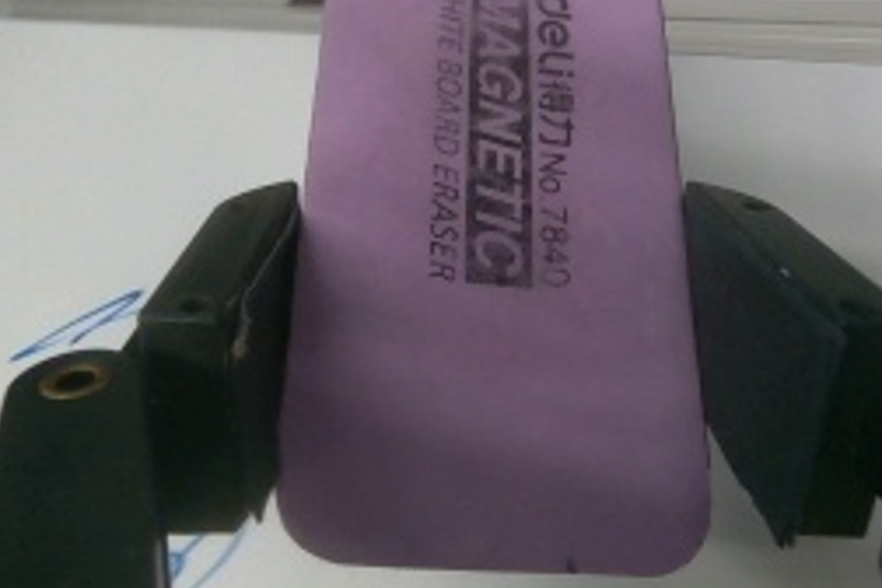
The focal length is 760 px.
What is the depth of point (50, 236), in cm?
26.5
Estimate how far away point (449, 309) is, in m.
0.09
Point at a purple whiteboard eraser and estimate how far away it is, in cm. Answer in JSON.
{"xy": [491, 439], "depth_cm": 8.4}
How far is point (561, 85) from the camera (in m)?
0.10
